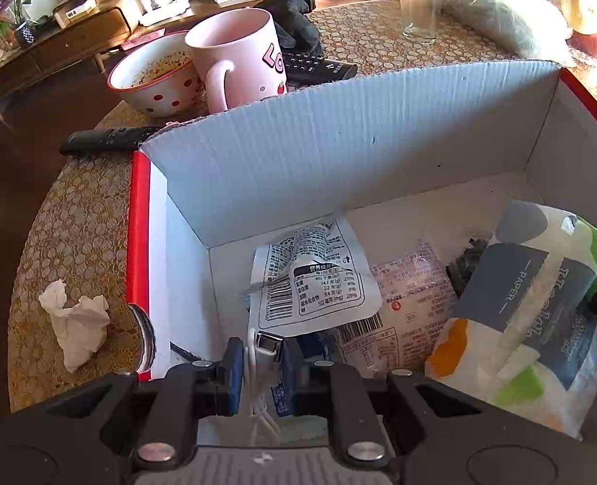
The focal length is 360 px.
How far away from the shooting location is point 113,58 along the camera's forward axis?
1516 millimetres

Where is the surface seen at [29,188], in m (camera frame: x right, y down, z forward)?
(-1.142, -0.253, 1.214)

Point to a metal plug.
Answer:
(266,347)

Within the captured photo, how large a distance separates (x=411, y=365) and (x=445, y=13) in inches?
20.28

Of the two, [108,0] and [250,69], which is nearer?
[250,69]

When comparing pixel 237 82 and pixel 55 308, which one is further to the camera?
pixel 237 82

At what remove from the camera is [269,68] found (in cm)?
29.4

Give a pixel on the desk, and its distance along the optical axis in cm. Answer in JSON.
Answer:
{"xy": [74, 220], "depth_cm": 31.0}

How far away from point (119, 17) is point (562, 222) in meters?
1.802

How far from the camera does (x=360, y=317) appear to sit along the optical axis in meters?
0.161

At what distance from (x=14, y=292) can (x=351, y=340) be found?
0.330 metres

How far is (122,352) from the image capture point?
23.1 cm

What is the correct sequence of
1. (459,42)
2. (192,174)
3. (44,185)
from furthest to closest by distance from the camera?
1. (44,185)
2. (459,42)
3. (192,174)

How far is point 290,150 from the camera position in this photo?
0.205m

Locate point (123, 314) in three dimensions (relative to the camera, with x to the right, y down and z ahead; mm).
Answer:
(-133, 55, 248)

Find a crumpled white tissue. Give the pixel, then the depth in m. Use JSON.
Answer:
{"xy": [77, 323], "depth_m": 0.219}

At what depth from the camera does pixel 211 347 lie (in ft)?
0.654

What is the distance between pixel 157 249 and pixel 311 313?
0.262 feet

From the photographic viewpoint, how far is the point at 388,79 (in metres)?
0.177

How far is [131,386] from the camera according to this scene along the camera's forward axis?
0.252 ft
